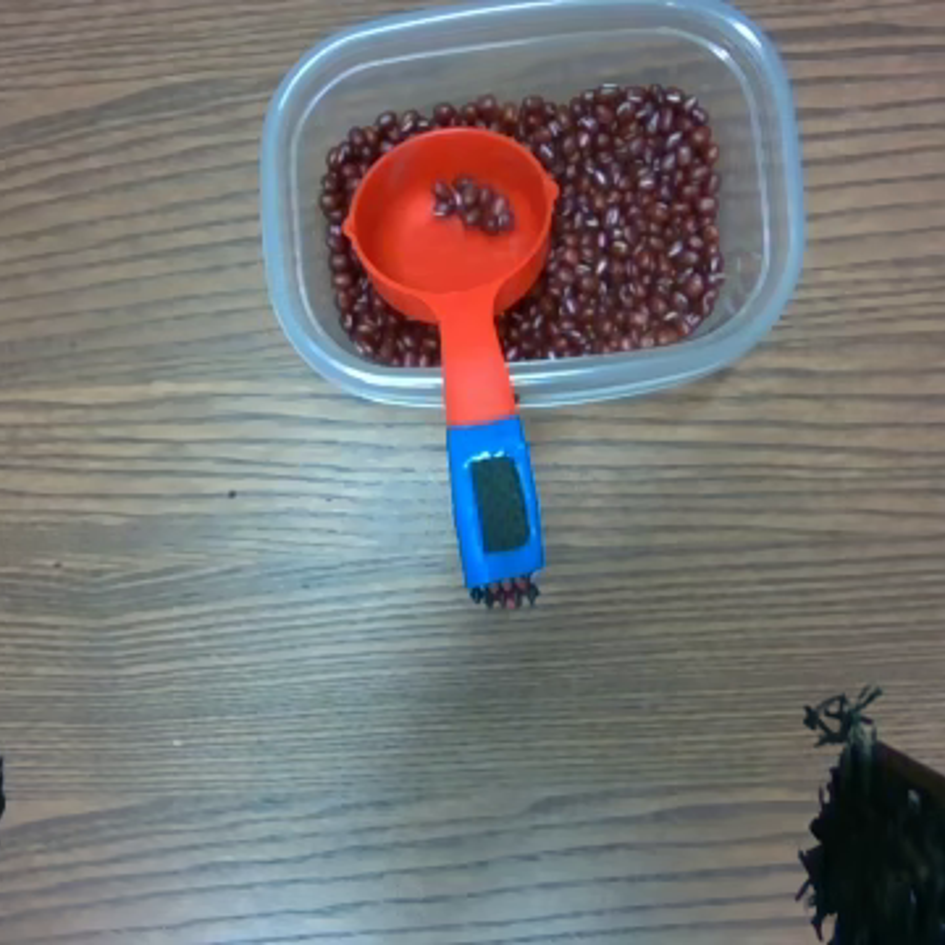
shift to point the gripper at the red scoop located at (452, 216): 1.0 centimetres right / 2.8 centimetres up
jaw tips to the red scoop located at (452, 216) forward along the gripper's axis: 23.5 centimetres
